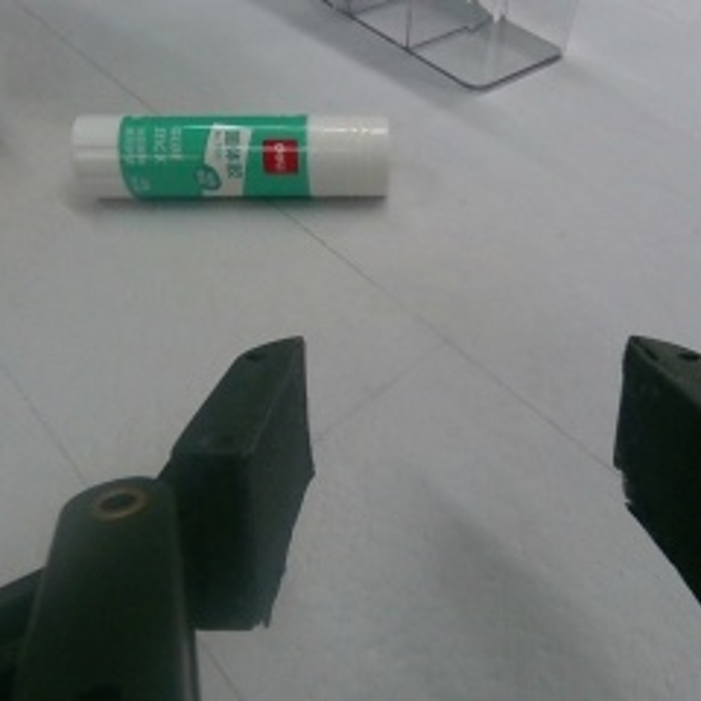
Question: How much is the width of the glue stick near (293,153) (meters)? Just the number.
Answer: 0.023

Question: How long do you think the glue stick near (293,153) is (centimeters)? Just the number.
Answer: 9.4

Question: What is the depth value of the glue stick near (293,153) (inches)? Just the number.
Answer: 7.6

